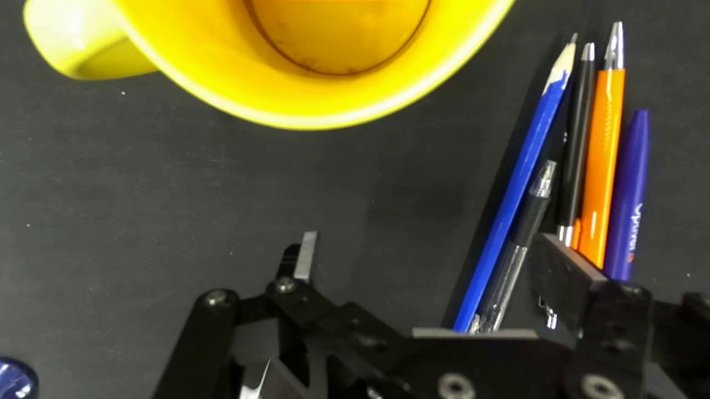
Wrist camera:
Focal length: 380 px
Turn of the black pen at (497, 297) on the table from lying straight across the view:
77 deg
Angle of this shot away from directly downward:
21 deg
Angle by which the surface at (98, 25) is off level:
12 deg
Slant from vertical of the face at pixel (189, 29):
2 deg
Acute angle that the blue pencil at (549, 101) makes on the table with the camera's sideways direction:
78 deg
